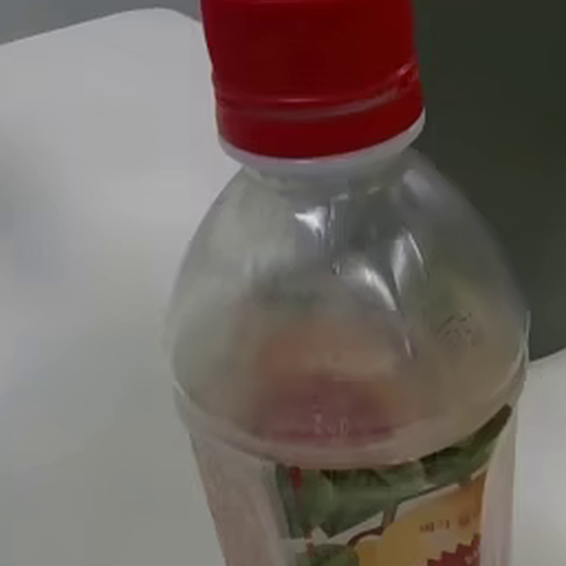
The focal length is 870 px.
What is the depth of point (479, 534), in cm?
16.5
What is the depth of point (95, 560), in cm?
31.3
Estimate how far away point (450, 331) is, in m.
0.141
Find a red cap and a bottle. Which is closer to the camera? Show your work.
Red cap: at (302, 51), depth ~ 11.6 cm
Bottle: at (346, 368), depth ~ 13.7 cm
Compare the depths: 11.6 < 13.7
Answer: red cap
